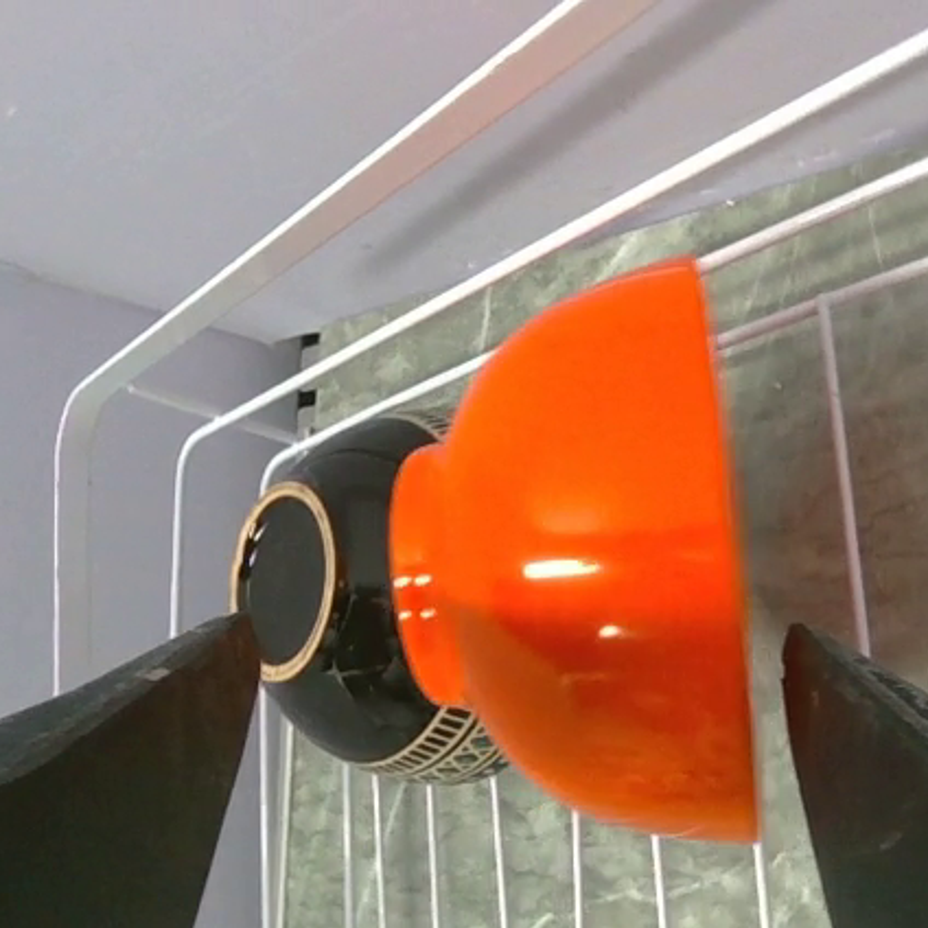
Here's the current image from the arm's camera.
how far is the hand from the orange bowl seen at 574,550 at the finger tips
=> 0.9 inches
